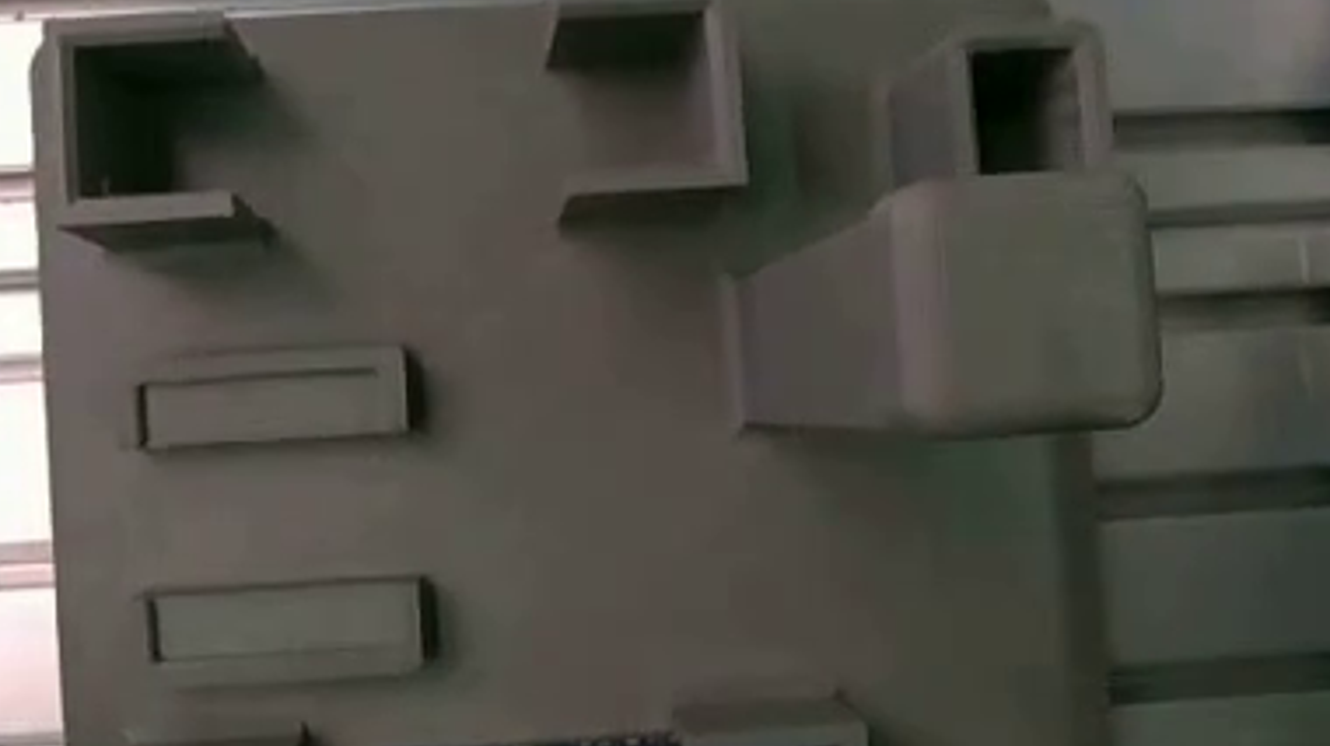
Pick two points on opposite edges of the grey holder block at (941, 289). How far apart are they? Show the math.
Physical size: about 2.8 cm
Edge pixels: (935, 179), (950, 435)
Apparent size = sqrt((950 - 935)^2 + (435 - 179)^2) = 256 px
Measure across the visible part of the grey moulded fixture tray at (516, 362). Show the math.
Physical size: about 21.5 cm
Edge pixels: (59, 527), (1087, 481)
Apparent size = sqrt((1087 - 59)^2 + (527 - 481)^2) = 1029 px
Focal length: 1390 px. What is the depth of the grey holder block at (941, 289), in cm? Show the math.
Distance = focal length * physical size / apparent size = 1390 * 2.8 / 256 = 15.2 cm
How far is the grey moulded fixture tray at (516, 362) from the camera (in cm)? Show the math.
Distance = focal length * physical size / apparent size = 1390 * 21.5 / 1029 = 29.0 cm
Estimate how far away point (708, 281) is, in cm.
29.0
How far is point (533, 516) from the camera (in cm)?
28.7
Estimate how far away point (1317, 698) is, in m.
0.299
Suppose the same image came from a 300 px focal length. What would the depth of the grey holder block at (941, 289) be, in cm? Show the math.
Distance = focal length * physical size / apparent size = 300 * 2.8 / 256 = 3.3 cm
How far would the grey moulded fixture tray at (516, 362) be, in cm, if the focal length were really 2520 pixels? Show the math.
Distance = focal length * physical size / apparent size = 2520 * 21.5 / 1029 = 52.7 cm
